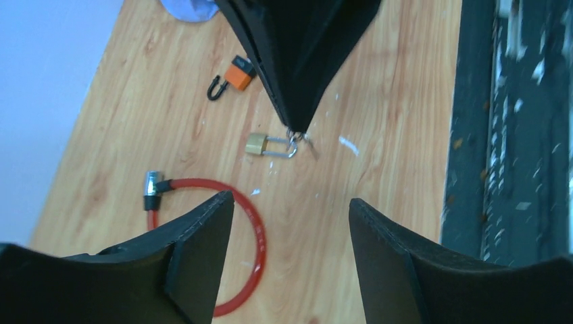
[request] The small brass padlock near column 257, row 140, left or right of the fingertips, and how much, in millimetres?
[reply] For the small brass padlock near column 257, row 140: 50 mm to the left.
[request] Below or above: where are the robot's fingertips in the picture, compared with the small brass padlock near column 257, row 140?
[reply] In the picture, the robot's fingertips are below the small brass padlock near column 257, row 140.
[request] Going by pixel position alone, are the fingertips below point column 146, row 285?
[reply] No.
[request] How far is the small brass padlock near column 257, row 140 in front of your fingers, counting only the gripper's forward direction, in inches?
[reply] Roughly 7.9 in.
